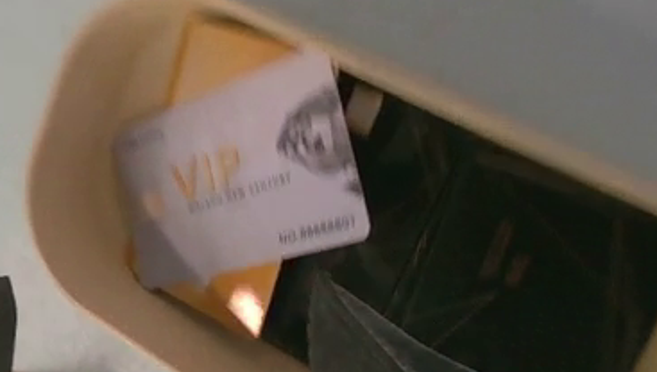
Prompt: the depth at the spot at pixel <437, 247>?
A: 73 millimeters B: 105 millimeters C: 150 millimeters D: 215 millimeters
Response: D: 215 millimeters

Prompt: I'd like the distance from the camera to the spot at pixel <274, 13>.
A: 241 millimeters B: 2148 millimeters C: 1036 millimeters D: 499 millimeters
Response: A: 241 millimeters

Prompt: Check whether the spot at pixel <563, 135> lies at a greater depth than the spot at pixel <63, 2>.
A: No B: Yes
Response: A: No

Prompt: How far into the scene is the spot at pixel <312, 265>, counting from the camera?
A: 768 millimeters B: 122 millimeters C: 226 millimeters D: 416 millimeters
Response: C: 226 millimeters

